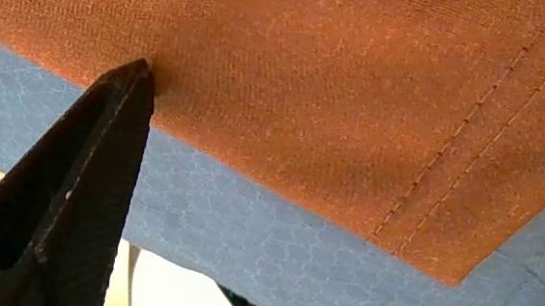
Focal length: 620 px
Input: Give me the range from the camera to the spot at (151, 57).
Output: It's about 12.5 cm away.
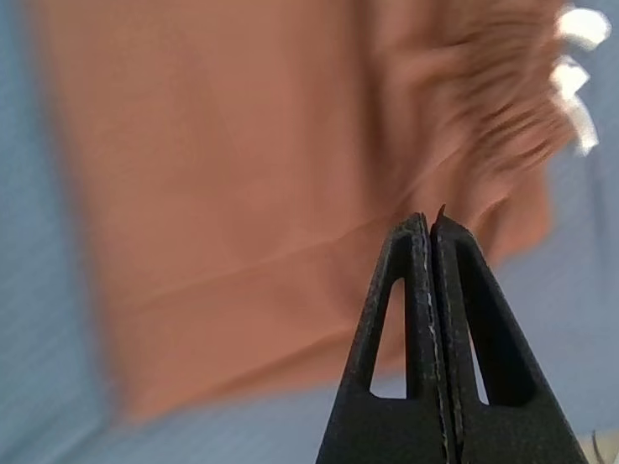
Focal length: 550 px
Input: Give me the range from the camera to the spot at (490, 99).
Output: It's about 29.1 cm away.
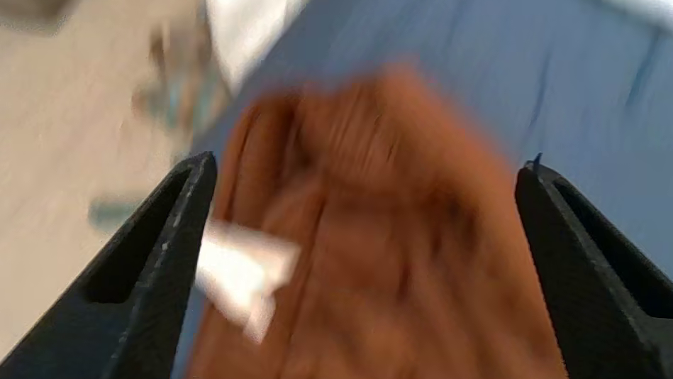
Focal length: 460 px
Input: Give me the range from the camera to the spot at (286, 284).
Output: It's about 28.3 cm away.
